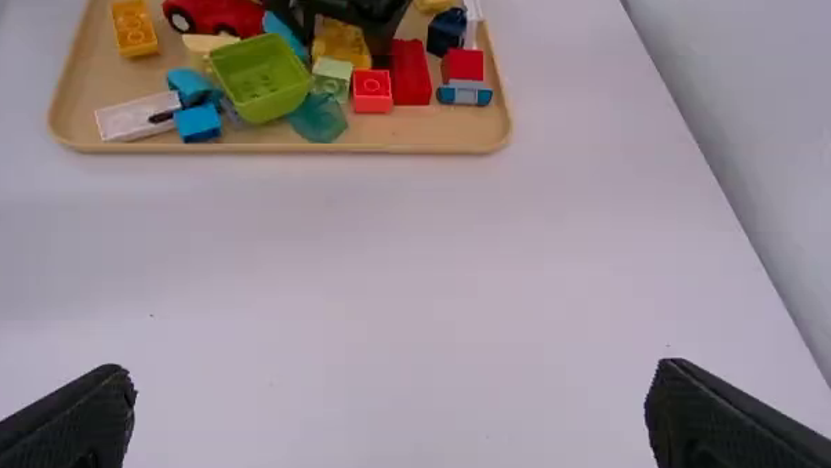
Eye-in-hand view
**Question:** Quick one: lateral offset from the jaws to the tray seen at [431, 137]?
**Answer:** Right 1.3 inches.

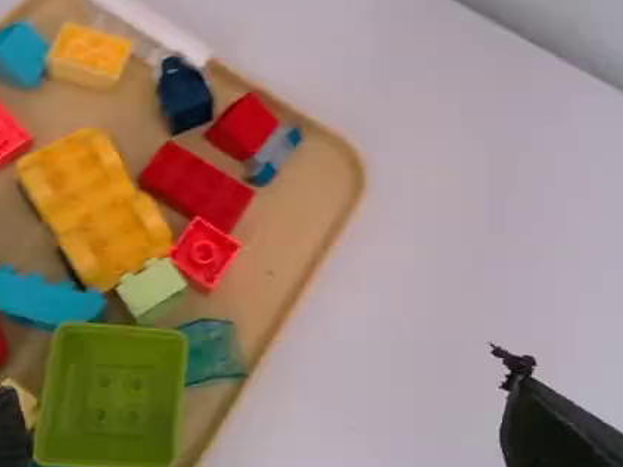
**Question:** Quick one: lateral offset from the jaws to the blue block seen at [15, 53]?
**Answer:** Left 6.1 inches.

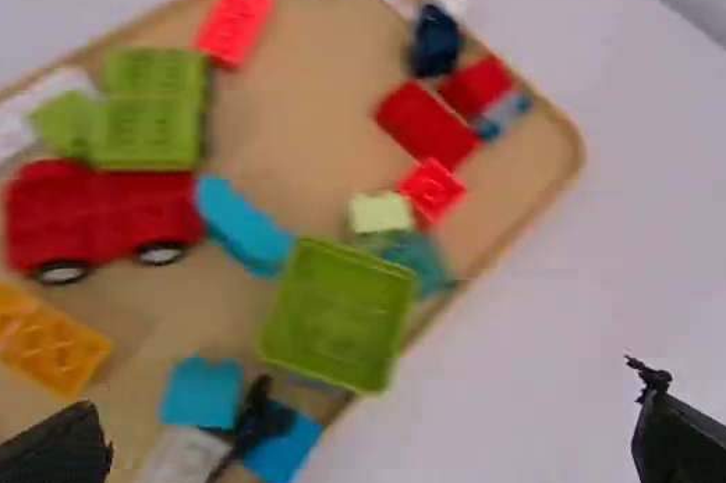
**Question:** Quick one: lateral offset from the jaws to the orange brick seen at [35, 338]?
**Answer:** Left 6.1 inches.

